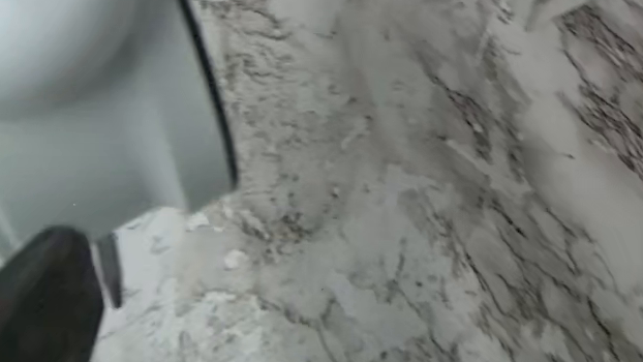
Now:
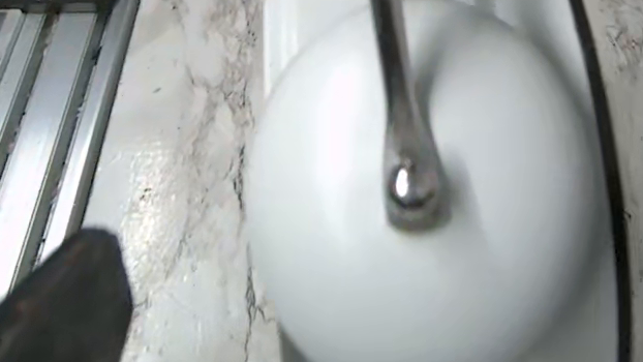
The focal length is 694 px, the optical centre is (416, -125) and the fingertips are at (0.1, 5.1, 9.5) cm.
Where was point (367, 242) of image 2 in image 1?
out of view
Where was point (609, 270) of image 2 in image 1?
[174, 12]
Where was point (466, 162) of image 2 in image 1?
out of view
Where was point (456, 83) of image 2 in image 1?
out of view
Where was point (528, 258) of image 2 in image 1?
out of view
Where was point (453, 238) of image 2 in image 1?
out of view
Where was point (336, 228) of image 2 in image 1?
out of view
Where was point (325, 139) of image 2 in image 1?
out of view
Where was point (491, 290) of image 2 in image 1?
[46, 5]
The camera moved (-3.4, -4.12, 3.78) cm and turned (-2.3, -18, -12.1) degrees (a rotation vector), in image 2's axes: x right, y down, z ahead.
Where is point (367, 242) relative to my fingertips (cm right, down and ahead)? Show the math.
In image 1: out of view, so can't triangulate
Estimated depth ≈ 8.7 cm
Right of the camera ≈ -0.6 cm
Down from the camera ≈ 4.3 cm
From the fingertips = (right, down, depth) − fingertips = (-0.6, 4.3, 8.7) − (0.1, 5.1, 9.5) = (-0.7, -0.8, -0.8) cm
Is that point where the fingertips would close? maybe
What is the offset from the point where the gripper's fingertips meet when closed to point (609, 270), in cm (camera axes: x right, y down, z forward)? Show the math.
In image 1: (174, 12)
Lens distortion: small
Corrected for the turn = (174, 12) rotated by (2.3, 18, 12.1) degrees = (382, -52)
Disparity in y = -52 − 270 = -322 px
Pixels from centre = -52 − (-125) = 73 px
Depth = (focal length × move down − pixels from centre × move ahead) / disparity = (694 × (-4.12) − 73 × 3.78) / (-322) = (-2859.28 − 275.94) / (-322) = -3135.22 / (-322) = 9.7 cm
Right of the camera ≈ 2.7 cm
Down from the camera ≈ 5.2 cm
From the fingertips = (right, down, depth) − fingertips = (2.7, 5.2, 9.7) − (0.1, 5.1, 9.5) = (2.6, 0.1, 0.2) cm
Is that point where the fingertips would close? maybe
